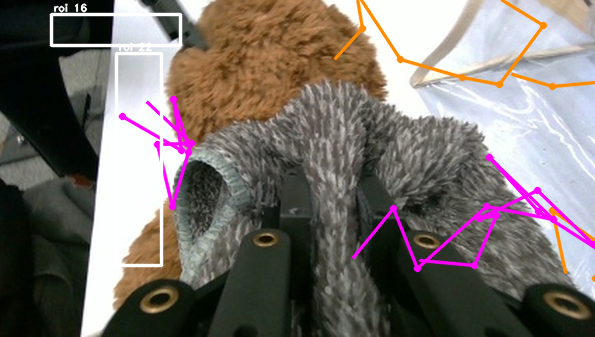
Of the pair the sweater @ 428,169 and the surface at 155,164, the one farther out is the surface at 155,164.
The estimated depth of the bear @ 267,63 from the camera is 17 centimetres.
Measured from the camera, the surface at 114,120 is 30 centimetres away.
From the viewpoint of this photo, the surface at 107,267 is 22 centimetres away.
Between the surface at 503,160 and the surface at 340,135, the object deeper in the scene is the surface at 503,160.
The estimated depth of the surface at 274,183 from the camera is 10 centimetres.
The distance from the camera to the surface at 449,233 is 9 centimetres.
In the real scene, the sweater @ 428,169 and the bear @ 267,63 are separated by 11 centimetres, point to point.
